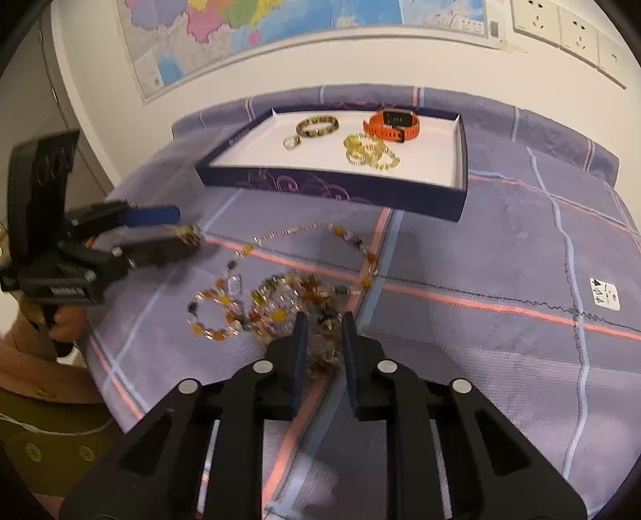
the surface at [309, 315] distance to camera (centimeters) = 14.0
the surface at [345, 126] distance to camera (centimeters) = 31.1
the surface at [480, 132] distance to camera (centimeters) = 26.8
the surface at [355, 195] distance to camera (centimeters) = 20.1
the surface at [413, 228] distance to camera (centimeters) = 17.7
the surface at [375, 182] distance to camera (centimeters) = 18.2
